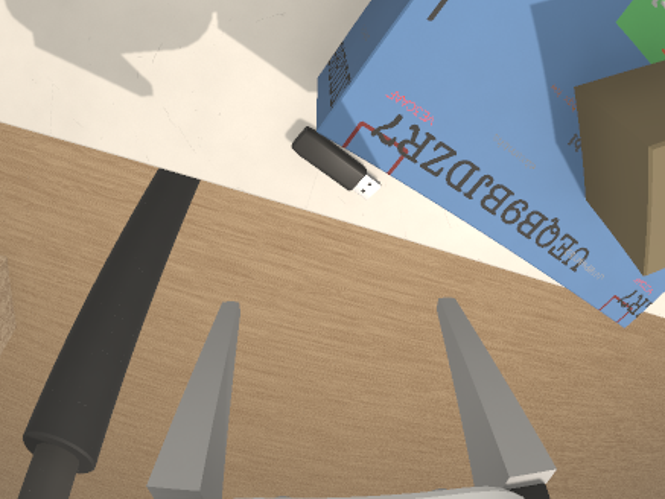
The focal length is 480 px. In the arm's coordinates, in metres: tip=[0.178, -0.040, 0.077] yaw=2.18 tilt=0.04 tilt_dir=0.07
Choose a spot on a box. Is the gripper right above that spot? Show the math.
Box: at (510, 72)
Going straight down, the gripper lands at: (333, 178)
Gap right in the picture ~ 0.062 m
Gap up in the picture ~ 0.081 m
Picture right, in the arm's axes = (cos(yaw), sin(yaw)) = (cos(2.18), sin(2.18)) = (-0.572, 0.820)
Picture up, in the arm's axes = (-sin(yaw), cos(yaw)) = (-0.820, -0.572)
Move = gap right * picture right + gap up * picture up = 0.062 * (-0.572, 0.820) + 0.081 * (-0.820, -0.572) = (-0.102, 0.005) m
Goal = tip + move = (0.178, -0.040) + (-0.102, 0.005) = (0.076, -0.035) m
Distance to move = sqrt((-0.102)**2 + 0.005**2) = 0.102 m
Lined up (within 0.02 m)? 0.102 >= 0.02, so no
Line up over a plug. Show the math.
Plug: at (335, 162)
Going straight down, the gripper lands at: (333, 178)
Gap right in the picture ~ 0.001 m
Gap up in the picture ~ 0.010 m
Picture right, in the arm's axes = (cos(yaw), sin(yaw)) = (cos(2.18), sin(2.18)) = (-0.572, 0.820)
Picture up, in the arm's axes = (-sin(yaw), cos(yaw)) = (-0.820, -0.572)
Move = gap right * picture right + gap up * picture up = 0.001 * (-0.572, 0.820) + 0.010 * (-0.820, -0.572) = (-0.009, -0.005) m
Goal = tip + move = (0.178, -0.040) + (-0.009, -0.005) = (0.169, -0.045) m
Distance to move = sqrt((-0.009)**2 + (-0.005)**2) = 0.010 m
Lined up to begin with (within 0.02 m)? 0.010 < 0.02, so yes
